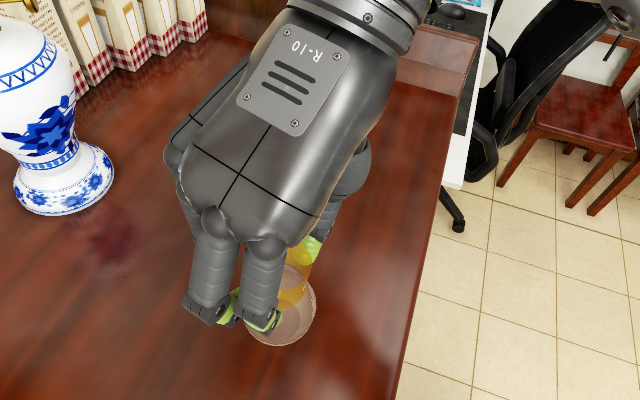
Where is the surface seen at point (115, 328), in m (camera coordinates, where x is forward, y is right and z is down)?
(0.292, -0.140, 0.088)

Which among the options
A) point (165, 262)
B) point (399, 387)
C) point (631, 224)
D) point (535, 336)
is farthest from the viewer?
point (631, 224)

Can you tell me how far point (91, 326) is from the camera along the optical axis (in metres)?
0.29

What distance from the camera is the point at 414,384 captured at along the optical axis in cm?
151.1

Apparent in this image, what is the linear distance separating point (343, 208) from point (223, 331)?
14.2 centimetres

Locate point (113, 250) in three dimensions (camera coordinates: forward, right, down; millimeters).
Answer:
(327, -159, 39)

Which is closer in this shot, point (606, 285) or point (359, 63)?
point (359, 63)

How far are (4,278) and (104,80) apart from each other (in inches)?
8.95

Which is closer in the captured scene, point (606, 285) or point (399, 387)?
point (399, 387)

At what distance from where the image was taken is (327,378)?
284mm

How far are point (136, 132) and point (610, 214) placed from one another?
229.7 cm

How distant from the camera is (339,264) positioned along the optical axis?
13.24 inches

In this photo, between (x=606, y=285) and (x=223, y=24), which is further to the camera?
(x=606, y=285)

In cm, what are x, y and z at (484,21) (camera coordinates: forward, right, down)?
(159.3, 61.5, -66.7)

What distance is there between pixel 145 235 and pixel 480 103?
1666 millimetres

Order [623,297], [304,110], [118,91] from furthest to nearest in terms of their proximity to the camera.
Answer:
[623,297] → [118,91] → [304,110]

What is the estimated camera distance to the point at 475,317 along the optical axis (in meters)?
1.68

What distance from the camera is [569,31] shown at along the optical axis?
1363 millimetres

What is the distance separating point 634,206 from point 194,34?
235.9cm

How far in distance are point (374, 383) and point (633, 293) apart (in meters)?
2.02

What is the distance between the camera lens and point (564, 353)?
5.332 ft

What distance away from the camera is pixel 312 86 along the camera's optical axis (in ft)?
0.55

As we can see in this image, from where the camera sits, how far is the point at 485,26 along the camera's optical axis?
1573mm
